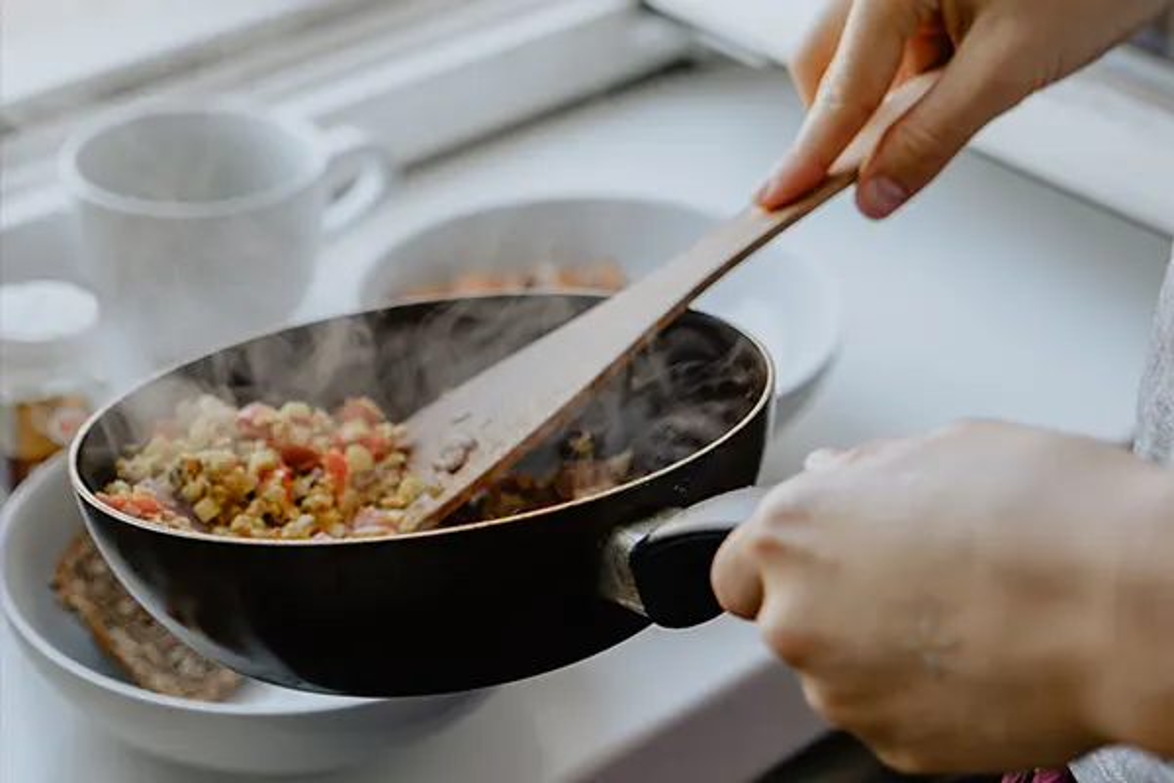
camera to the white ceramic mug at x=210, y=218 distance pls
Roughly 36.7 inches.
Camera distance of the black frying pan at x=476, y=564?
Around 28.5 inches.
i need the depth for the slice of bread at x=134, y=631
Its depth is about 33.7 inches.
